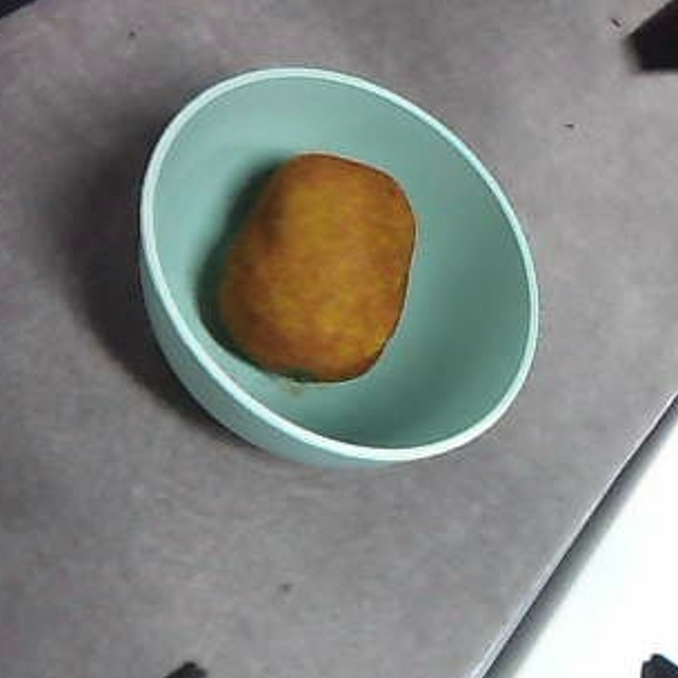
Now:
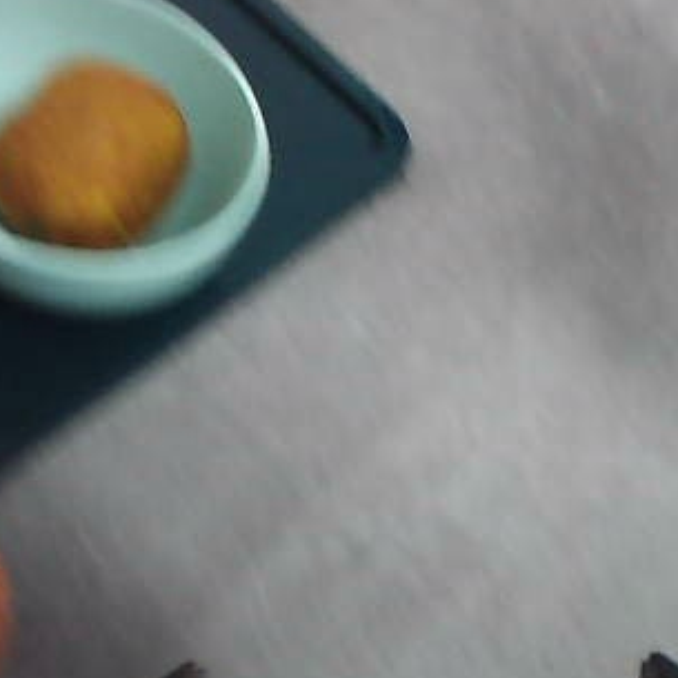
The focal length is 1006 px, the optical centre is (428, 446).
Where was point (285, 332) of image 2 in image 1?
[119, 23]
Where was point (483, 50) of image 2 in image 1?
out of view
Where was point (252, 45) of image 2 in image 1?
out of view
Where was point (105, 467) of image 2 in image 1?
out of view
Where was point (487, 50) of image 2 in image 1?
out of view
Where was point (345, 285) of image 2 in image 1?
out of view
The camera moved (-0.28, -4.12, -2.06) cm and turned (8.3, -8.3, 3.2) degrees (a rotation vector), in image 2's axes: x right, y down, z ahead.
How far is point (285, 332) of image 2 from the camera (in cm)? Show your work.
In image 1: (119, 23)
Lens distortion: small
With the camera's turn undone = (119, 23) rotated by (-8.3, 8.3, -3.2) degrees = (266, 209)
Parallax in y = 209 - 332 = -123 px
Pixels from centre = 209 - 446 = -237 px
Depth = (focal length * move down - pixels from centre * move ahead) / parallax = (1006 * (-4.12) - (-237) * (-2.06)) / (-123) = (-4144.72 - 488.22) / (-123) = -4632.94 / (-123) = 37.7 cm
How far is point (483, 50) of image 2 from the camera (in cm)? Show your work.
In image 1: out of view, so can't triangulate
Depth by eye ≈ 49.9 cm
